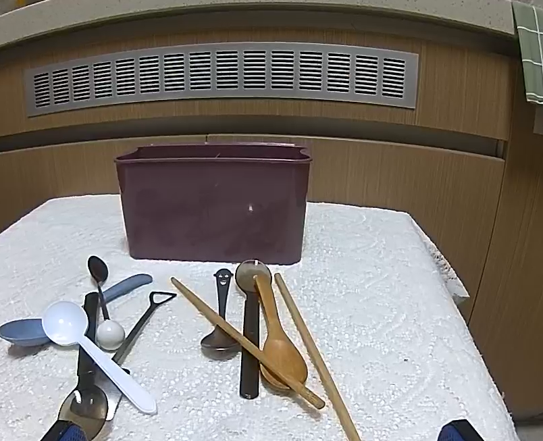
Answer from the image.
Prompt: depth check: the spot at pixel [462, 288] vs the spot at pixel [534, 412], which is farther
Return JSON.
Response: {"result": "spot at pixel [534, 412]"}

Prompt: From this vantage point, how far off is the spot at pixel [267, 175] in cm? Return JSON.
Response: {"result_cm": 38.0}

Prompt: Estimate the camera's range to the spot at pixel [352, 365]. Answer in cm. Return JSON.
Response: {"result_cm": 26.9}

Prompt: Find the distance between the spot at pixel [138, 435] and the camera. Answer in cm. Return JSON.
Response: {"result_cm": 20.3}

